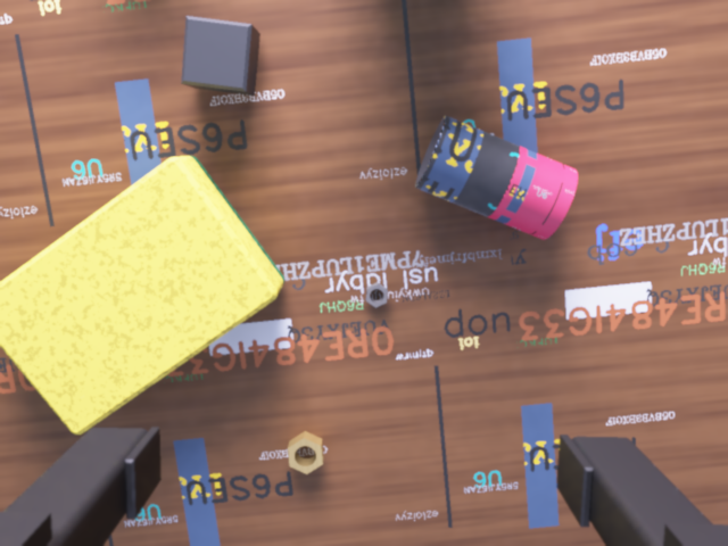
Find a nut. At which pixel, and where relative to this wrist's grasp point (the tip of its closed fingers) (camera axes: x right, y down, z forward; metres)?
(377, 302), offset (0.007, -0.025, 0.180)

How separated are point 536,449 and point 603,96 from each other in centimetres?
17.0

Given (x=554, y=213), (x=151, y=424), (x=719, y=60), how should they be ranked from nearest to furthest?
(x=554, y=213) < (x=719, y=60) < (x=151, y=424)

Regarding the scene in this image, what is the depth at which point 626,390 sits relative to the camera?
33.5 cm

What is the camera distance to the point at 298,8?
303 mm

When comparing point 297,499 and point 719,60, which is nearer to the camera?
point 719,60

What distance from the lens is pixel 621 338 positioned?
0.331 m

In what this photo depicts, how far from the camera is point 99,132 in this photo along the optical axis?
1.023 ft

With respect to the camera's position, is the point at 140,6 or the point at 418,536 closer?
the point at 140,6

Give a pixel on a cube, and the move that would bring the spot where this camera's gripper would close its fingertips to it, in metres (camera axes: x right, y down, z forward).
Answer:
[220,56], offset (-0.057, -0.126, 0.137)

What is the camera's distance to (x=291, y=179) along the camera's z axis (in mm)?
316

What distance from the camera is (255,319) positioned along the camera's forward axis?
328mm

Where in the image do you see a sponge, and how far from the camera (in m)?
(133,292), 0.292 m

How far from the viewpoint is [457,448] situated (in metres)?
0.340

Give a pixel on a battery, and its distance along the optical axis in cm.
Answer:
(497, 179), 28.4 cm

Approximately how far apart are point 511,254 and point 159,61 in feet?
0.592

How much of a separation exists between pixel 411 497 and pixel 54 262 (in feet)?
0.655

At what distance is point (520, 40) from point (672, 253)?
12.1 cm

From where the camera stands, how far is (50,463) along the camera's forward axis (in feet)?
1.117

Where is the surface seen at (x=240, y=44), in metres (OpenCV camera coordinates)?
(-0.050, -0.092, 0.280)

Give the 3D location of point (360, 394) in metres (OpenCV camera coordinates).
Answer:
(-0.002, 0.058, 0.335)
